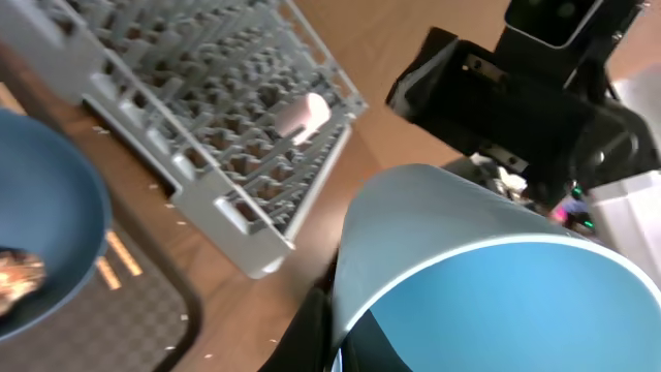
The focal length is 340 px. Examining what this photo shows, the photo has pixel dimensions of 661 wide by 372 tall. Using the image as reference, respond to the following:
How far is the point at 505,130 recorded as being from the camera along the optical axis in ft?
0.766

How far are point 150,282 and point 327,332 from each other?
1.194 feet

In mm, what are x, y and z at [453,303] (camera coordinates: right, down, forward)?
(43, 41, 118)

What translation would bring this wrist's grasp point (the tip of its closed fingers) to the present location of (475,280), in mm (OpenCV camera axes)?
(51, -1, 22)

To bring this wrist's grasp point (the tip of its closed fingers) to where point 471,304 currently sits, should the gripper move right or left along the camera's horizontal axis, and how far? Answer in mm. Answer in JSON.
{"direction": "right", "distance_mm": 49}

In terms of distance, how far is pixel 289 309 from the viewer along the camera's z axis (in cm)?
51.3

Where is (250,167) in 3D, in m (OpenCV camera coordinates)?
(-0.136, -0.030, 0.552)

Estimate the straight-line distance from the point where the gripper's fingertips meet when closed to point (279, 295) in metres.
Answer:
0.442

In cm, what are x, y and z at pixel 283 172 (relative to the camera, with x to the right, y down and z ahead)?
(-8.8, -2.6, 59.5)

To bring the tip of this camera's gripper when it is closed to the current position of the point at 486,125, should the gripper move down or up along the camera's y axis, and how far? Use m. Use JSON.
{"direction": "up", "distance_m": 0.077}

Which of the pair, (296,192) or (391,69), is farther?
(391,69)

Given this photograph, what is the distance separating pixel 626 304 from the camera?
0.079m

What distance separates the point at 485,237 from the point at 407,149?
3.001ft

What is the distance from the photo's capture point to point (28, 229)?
30.7 centimetres

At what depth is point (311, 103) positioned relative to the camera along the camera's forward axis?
23.20 inches

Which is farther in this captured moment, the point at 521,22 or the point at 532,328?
the point at 521,22

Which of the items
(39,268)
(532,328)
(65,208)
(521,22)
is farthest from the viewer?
(65,208)

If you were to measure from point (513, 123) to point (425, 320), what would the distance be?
6.71 inches

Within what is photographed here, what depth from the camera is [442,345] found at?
0.368ft

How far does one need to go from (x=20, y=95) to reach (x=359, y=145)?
70.5 cm

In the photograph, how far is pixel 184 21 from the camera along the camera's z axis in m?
0.544

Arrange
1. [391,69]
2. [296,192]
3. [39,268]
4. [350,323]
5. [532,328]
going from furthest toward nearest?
1. [391,69]
2. [296,192]
3. [39,268]
4. [532,328]
5. [350,323]

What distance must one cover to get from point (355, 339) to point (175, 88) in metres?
0.487

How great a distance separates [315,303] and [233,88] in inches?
22.43

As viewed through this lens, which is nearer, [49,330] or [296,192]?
[49,330]

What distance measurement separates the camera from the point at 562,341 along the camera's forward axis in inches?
3.71

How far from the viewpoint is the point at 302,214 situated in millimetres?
570
